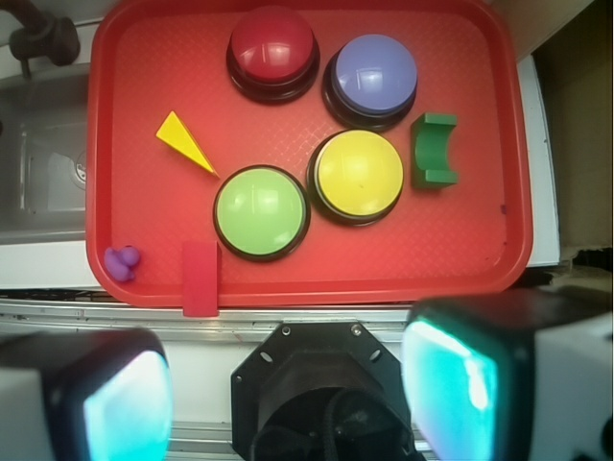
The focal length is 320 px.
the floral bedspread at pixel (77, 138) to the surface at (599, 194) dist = Not in frame.
